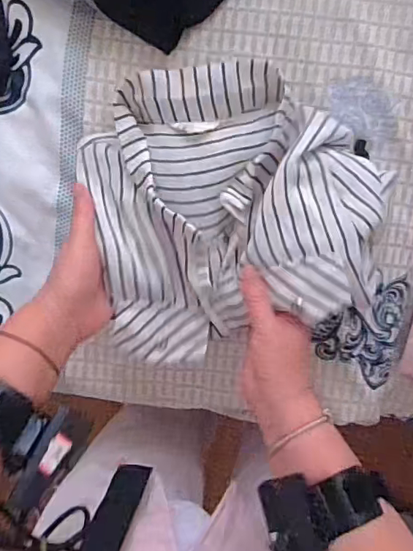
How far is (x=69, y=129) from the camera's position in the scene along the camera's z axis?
488 mm

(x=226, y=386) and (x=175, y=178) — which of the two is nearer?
(x=175, y=178)

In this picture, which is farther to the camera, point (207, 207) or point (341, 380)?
point (341, 380)

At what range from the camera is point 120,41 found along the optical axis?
1.564 ft

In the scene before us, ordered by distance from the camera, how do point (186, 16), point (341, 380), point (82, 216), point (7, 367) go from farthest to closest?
point (341, 380) → point (186, 16) → point (82, 216) → point (7, 367)

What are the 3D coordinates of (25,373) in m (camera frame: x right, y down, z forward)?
(-0.133, 0.068, 0.385)

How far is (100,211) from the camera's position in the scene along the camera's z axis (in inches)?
17.99

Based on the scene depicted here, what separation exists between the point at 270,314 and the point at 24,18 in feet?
1.222

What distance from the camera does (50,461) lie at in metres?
0.376

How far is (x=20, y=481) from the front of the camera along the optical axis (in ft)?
1.226

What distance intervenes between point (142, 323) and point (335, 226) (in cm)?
19.8

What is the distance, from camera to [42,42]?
47.4 cm

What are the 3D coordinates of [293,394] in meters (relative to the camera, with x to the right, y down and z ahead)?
(0.072, 0.093, 0.413)

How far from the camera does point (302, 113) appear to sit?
0.439 metres

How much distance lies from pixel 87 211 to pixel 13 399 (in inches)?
6.14

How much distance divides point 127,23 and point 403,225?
0.354 metres

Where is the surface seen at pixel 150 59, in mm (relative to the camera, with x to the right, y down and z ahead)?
(-55, -220, 478)

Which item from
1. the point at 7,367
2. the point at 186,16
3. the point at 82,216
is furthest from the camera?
the point at 186,16

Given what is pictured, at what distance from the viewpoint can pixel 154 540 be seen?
1.358 ft

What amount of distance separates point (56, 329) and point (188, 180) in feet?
0.548

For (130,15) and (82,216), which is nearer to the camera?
(82,216)

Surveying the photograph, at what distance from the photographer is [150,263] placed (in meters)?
0.462

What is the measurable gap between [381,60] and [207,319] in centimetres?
31.0
